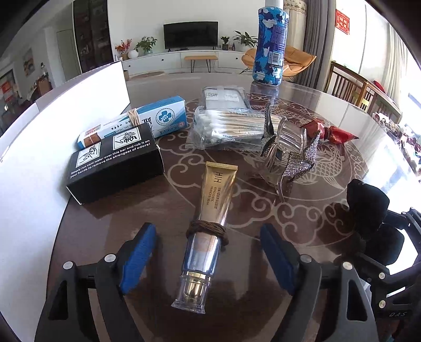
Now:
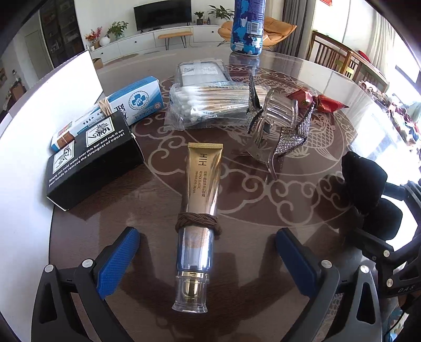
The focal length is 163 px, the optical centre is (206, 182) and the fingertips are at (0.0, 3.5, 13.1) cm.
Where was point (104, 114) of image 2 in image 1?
[131, 124]
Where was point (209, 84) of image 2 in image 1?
[230, 109]
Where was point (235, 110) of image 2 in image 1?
[251, 136]
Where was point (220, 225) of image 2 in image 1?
[228, 236]
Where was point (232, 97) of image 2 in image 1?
[250, 124]
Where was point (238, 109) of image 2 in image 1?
[255, 135]
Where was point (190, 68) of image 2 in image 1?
[214, 93]
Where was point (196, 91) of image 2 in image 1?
[218, 115]
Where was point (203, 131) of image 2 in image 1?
[221, 153]
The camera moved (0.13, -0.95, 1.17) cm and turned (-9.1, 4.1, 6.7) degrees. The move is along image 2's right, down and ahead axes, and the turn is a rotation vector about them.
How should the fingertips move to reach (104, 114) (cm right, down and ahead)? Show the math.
Match in image 1: (131, 124)
Lens distortion: too large to triangulate
Estimated depth ≈ 13.9 cm
Right of the camera ≈ -11.1 cm
Down from the camera ≈ -7.3 cm
From the fingertips = (right, down, depth) − fingertips = (-11.1, -7.3, 13.9) − (0.0, 3.5, 13.1) = (-11.1, -10.8, 0.8) cm
Between the fingers? no
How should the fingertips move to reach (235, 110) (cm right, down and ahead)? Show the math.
Match in image 1: (251, 136)
Lens distortion: small
Without the rotation = (251, 136) rotated by (9.1, -4.1, -6.7) degrees = (234, 103)
Shift in y = 103 − 110 = -7 px, too small to triangulate
Estimated depth ≈ 15.4 cm
Right of the camera ≈ 2.9 cm
Down from the camera ≈ -7.4 cm
From the fingertips = (right, down, depth) − fingertips = (2.9, -7.4, 15.4) − (0.0, 3.5, 13.1) = (2.9, -10.9, 2.3) cm
Between the fingers? no
